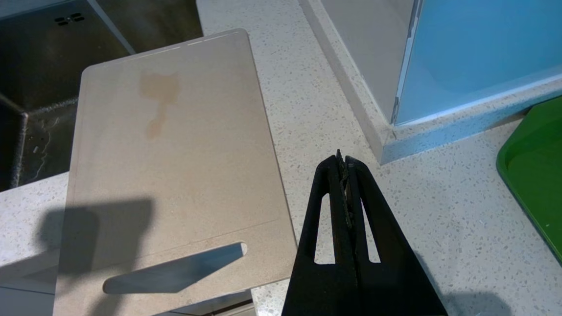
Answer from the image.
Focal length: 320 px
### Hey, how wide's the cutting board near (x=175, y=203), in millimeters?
257 millimeters

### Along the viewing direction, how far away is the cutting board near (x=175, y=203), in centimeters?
Estimated at 36.2 centimeters.

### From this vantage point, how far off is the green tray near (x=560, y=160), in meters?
Approximately 0.332 meters.

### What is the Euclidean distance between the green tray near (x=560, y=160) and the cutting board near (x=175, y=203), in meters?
Just about 0.425 meters.

